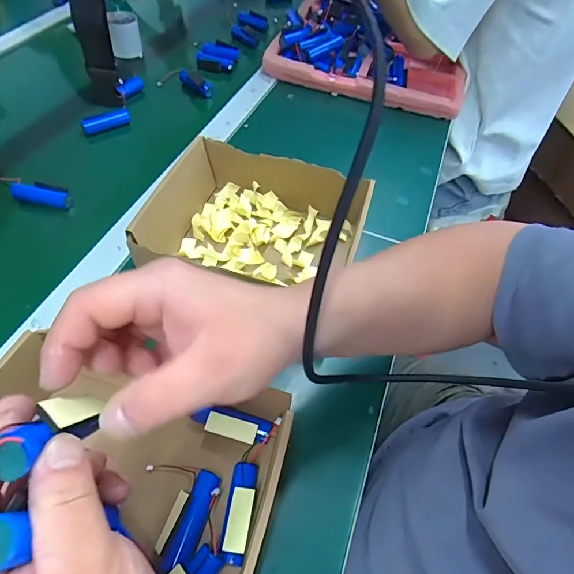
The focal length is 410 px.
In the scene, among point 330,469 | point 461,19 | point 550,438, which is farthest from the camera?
point 461,19

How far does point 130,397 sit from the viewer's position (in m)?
0.169

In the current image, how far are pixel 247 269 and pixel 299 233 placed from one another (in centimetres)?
8.2

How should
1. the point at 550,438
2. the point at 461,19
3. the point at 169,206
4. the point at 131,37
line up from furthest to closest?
the point at 131,37 > the point at 461,19 > the point at 169,206 > the point at 550,438

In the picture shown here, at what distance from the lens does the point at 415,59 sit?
678 mm

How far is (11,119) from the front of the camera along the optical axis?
2.292 feet

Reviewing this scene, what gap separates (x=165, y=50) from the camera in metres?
1.132

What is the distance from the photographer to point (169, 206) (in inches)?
16.79

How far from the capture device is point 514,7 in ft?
2.049

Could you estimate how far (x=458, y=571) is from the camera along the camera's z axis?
0.809ft

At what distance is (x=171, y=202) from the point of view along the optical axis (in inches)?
16.88

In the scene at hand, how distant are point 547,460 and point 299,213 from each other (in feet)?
1.146

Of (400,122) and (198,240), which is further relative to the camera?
(400,122)

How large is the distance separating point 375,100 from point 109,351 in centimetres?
60.7

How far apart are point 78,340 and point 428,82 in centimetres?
71.6

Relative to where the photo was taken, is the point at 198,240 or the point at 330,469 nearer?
the point at 330,469

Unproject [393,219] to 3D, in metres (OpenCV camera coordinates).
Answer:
(0.132, -0.084, 0.512)

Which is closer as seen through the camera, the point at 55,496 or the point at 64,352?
the point at 55,496

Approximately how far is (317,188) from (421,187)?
0.552 ft

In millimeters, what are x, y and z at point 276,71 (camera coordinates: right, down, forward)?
(-18, -351, 678)

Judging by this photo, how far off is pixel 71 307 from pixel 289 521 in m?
0.242

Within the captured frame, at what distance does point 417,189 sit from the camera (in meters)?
0.550

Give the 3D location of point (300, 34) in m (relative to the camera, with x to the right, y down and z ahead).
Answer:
(0.022, -0.423, 0.699)
